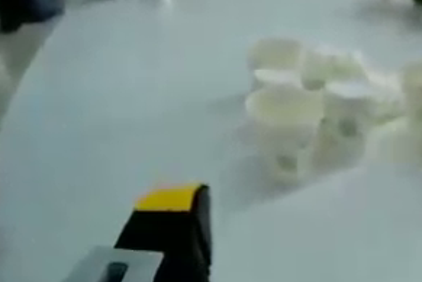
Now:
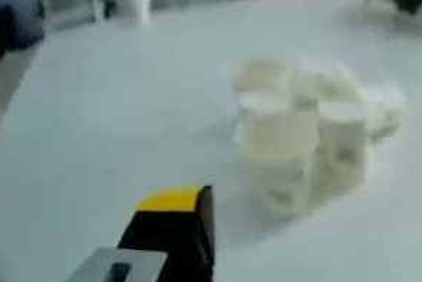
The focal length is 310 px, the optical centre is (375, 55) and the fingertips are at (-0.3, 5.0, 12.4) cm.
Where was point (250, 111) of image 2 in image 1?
[263, 81]
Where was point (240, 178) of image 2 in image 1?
[248, 144]
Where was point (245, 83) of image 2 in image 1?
[259, 57]
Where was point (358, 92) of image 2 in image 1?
[368, 76]
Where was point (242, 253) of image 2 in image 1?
[245, 214]
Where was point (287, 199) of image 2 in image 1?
[293, 166]
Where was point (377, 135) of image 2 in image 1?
[383, 118]
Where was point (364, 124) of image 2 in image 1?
[371, 102]
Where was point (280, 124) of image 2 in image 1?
[290, 95]
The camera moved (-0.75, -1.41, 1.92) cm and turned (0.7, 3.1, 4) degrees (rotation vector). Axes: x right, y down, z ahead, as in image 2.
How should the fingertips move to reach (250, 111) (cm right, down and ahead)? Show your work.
Match in image 1: (263, 81)
Lens distortion: too large to triangulate
Depth ~ 27.5 cm
Right of the camera ~ -12.0 cm
Down from the camera ~ 5.3 cm
Offset = (right, down, depth) - fingertips = (-12.0, 5.3, 27.5) - (-0.3, 5.0, 12.4) = (-11.7, 0.3, 15.1) cm
Between the fingers? no
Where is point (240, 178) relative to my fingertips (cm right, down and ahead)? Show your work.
Match in image 1: (248, 144)
Lens distortion: too large to triangulate
Depth ~ 29.1 cm
Right of the camera ~ -14.5 cm
Down from the camera ~ 13.2 cm
Offset = (right, down, depth) - fingertips = (-14.5, 13.2, 29.1) - (-0.3, 5.0, 12.4) = (-14.2, 8.2, 16.7) cm
Between the fingers? no
